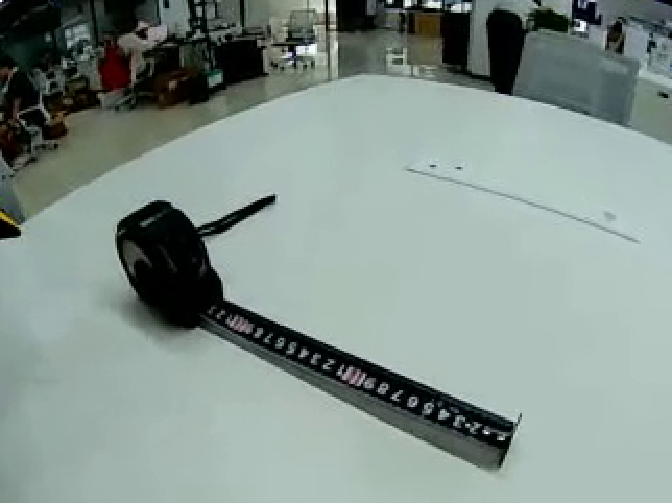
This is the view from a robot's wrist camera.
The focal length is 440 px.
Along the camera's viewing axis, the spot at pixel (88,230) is 0.49 m out.
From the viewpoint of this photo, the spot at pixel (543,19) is 3.11 m away.
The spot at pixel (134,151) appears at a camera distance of 3.20 m.
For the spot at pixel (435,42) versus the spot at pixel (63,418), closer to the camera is the spot at pixel (63,418).
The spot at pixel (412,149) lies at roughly 0.63 m from the camera.
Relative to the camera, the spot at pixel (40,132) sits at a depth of 3.74 m.
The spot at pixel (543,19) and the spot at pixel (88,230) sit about 3.87 m from each other.
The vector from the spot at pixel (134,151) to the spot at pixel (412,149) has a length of 3.15 m.
